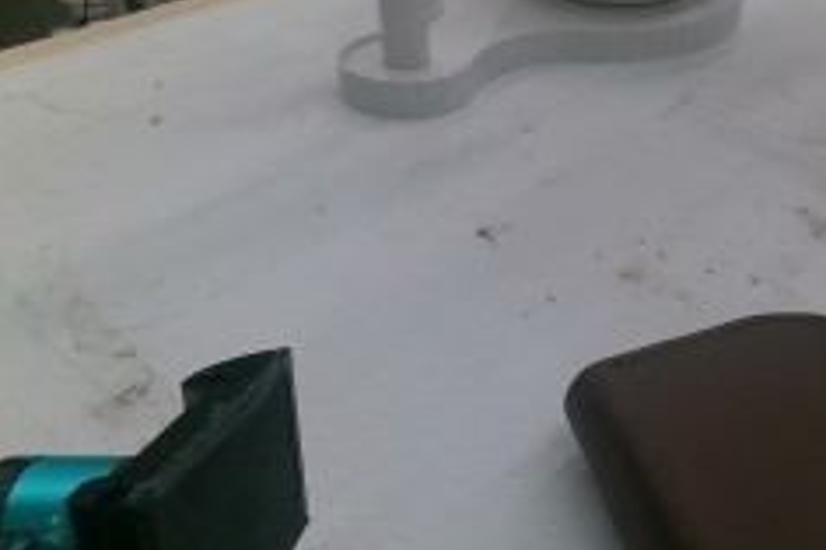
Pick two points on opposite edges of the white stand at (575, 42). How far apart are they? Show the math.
Actual span ~ 17.9 cm
Edges: (351, 42), (715, 42)
Span in pixels = 715 - 351 = 364 px
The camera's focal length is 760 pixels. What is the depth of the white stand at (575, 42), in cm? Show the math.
Distance = focal length * actual span / span in pixels = 760 * 17.9 / 364 = 37.4 cm
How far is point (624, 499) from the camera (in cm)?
15.6
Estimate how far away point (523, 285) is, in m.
0.24
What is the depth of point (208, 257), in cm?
24.3
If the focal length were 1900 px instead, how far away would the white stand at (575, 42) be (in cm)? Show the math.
Distance = focal length * actual span / span in pixels = 1900 * 17.9 / 364 = 93.4 cm
